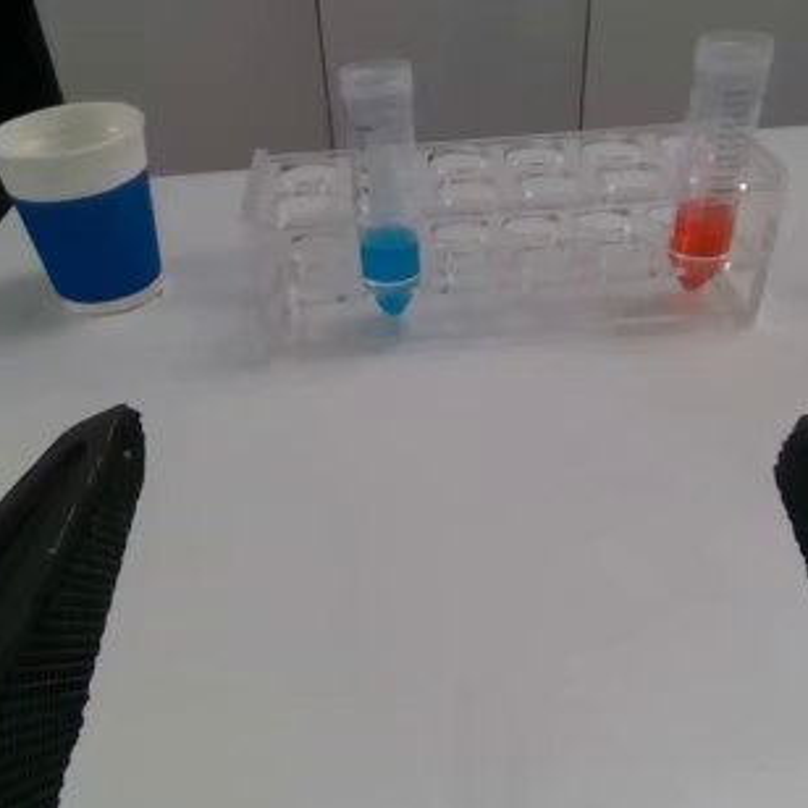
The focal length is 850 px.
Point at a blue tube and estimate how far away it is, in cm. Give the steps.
Position in the image: (384, 195)
Edge pixels: (375, 61), (385, 315)
Size in pixels = sqrt((385 - 375)**2 + (315 - 61)**2) = 254 px
True size ~ 11.1 cm
Distance = focal length * true size / size in pixels = 850 * 11.1 / 254 = 37.1 cm
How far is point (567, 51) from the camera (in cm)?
127.0
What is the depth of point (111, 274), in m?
0.44
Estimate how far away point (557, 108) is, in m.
1.32
